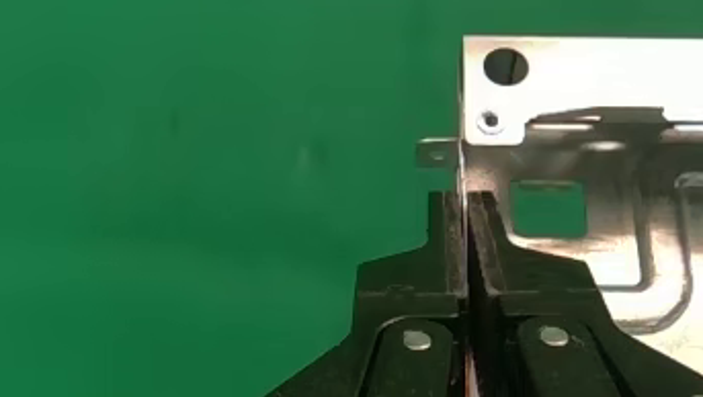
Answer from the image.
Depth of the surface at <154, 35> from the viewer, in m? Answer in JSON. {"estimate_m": 0.294}
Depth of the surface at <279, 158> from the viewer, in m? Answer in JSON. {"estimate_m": 0.288}
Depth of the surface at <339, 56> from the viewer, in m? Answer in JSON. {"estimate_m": 0.292}
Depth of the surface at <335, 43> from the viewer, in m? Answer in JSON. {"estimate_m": 0.292}
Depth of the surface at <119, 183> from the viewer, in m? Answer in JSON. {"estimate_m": 0.289}
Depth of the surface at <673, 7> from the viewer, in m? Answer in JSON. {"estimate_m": 0.297}
